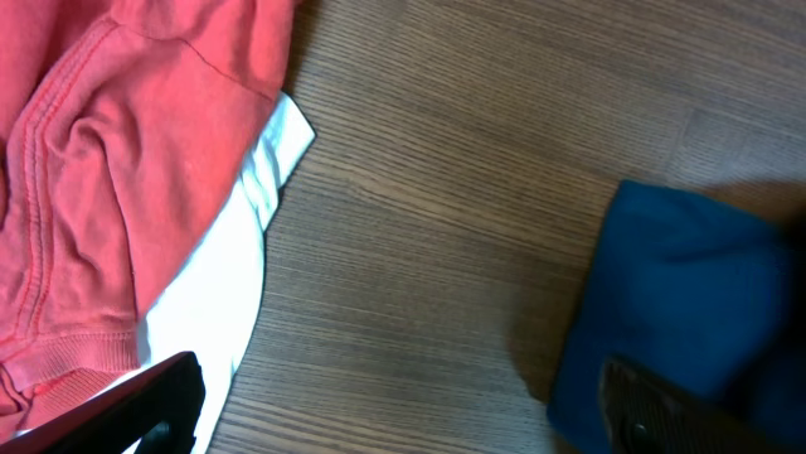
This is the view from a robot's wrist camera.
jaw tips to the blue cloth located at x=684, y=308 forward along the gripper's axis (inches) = 4.5
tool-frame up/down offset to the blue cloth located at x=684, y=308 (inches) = down by 2.7
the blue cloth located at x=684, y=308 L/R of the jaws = right
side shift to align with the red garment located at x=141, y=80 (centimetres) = left by 10.7
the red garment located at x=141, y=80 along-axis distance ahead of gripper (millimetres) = 106
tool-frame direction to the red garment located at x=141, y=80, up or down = up
